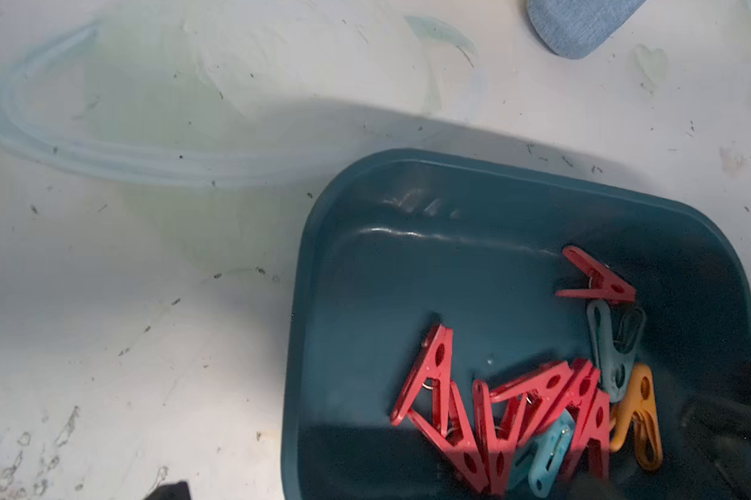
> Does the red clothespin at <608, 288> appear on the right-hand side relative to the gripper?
yes
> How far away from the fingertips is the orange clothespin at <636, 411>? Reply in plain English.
The gap from the gripper tips to the orange clothespin at <636, 411> is around 227 mm.
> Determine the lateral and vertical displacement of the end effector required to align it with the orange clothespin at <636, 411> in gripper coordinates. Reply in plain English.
Aligning the claw with the orange clothespin at <636, 411> in the gripper's own frame takes 159 mm right and 107 mm down.
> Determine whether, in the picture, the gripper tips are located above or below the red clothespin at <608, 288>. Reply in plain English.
The gripper tips appear below the red clothespin at <608, 288> in the picture.
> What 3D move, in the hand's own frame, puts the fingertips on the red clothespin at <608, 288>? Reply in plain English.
Using the gripper's own axes, the move from the fingertips to the red clothespin at <608, 288> is 145 mm right, 47 mm down and 159 mm forward.
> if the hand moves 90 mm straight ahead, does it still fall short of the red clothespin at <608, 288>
yes
